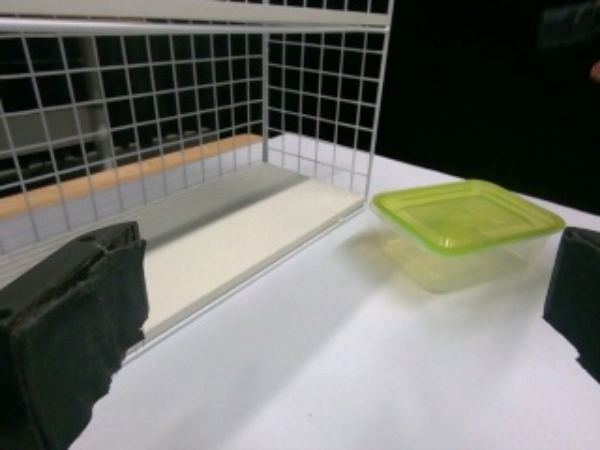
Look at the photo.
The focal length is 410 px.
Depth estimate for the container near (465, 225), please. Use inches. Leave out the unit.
13.6
